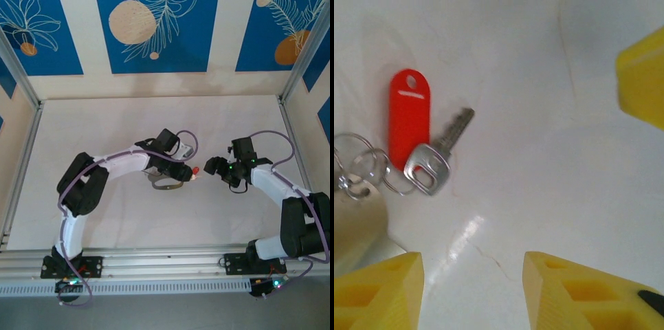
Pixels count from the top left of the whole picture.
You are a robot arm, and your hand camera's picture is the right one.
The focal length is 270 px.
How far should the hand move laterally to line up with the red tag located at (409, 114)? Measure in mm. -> left by 30
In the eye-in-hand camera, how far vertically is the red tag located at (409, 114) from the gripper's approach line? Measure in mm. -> up by 38
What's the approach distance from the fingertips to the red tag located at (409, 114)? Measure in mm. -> 54
